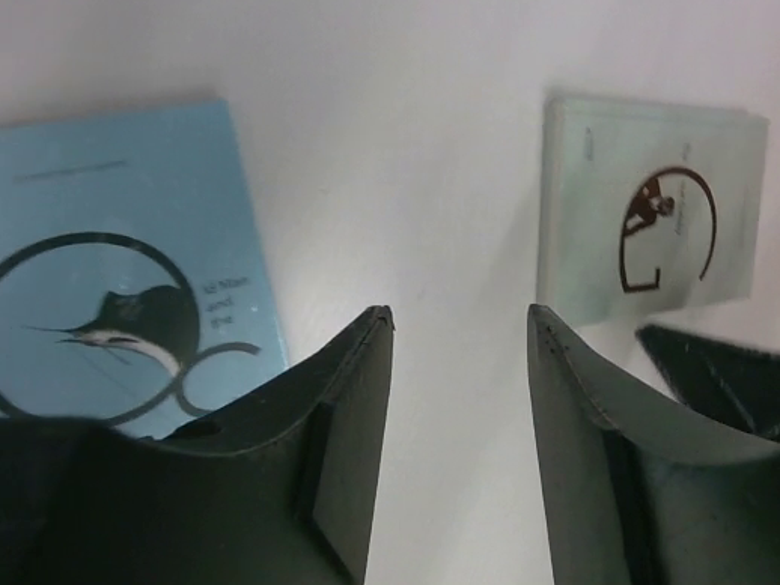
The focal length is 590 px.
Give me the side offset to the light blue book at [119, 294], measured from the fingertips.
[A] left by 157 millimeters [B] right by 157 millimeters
A
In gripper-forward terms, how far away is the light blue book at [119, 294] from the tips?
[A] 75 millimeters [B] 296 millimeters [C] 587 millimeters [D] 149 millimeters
A
